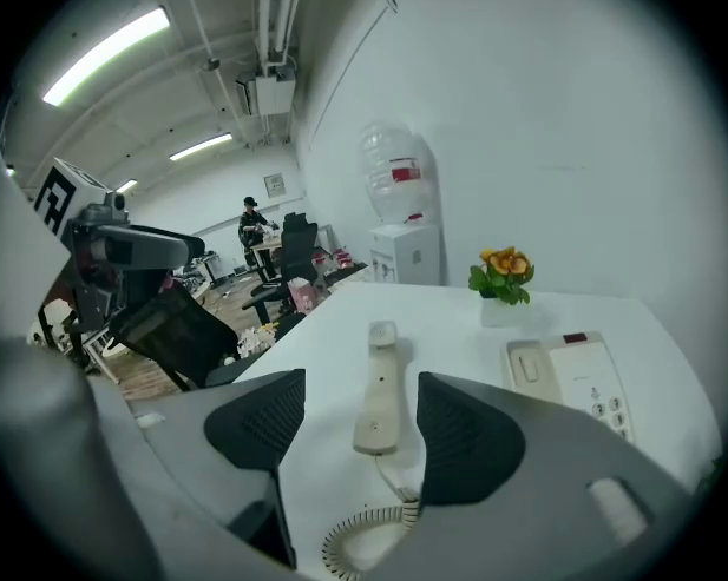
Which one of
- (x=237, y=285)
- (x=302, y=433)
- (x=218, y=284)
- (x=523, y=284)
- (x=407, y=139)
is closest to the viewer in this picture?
(x=302, y=433)

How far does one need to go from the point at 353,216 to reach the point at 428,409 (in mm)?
1970

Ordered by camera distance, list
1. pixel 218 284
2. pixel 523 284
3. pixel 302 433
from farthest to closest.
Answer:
pixel 218 284 → pixel 523 284 → pixel 302 433

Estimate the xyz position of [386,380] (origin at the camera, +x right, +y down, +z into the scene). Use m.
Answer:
(0.031, 0.122, 0.229)

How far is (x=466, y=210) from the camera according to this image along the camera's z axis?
65.1 cm

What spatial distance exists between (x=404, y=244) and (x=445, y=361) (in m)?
0.609

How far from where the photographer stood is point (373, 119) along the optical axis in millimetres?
890

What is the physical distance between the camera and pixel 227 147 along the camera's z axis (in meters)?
2.864

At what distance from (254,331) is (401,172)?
0.943 m

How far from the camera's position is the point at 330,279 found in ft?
4.529

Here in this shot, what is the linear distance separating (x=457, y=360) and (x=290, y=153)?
5.471 metres

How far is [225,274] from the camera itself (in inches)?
163.20

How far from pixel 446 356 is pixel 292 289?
1.295 meters

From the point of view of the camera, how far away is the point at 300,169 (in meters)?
3.695

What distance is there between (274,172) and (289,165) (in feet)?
1.455

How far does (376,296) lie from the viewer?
1.556 feet

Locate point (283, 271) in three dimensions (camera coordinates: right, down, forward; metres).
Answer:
(-0.739, -0.172, 1.552)

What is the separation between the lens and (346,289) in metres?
0.545

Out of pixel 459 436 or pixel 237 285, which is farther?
pixel 237 285

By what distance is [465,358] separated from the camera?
24.7 cm

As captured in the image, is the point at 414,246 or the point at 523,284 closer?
the point at 523,284

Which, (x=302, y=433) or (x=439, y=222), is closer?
(x=302, y=433)

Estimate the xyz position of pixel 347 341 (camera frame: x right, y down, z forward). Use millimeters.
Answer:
(-32, 99, 339)
